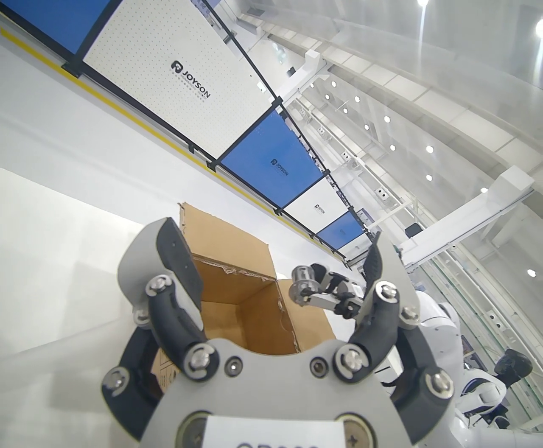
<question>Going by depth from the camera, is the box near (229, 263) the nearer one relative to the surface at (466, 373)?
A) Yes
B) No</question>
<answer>A</answer>
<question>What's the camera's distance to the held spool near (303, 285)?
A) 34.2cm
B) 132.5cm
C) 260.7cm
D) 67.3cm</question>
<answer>A</answer>
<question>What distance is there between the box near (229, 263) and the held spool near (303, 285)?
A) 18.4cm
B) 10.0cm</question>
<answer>A</answer>
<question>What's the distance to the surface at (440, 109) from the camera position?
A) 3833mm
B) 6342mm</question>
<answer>B</answer>
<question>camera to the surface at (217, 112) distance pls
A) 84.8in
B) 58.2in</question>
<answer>A</answer>
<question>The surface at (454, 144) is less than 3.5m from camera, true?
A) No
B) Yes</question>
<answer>A</answer>
